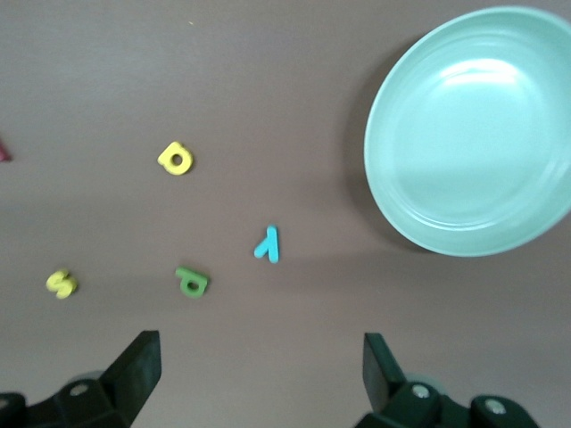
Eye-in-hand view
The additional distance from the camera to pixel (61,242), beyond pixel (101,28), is 52 mm.
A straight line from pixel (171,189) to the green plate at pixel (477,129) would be 277 mm long.
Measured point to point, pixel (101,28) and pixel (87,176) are 125 mm apart.
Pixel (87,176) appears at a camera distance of 312 mm.
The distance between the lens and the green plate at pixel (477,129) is 299 mm.
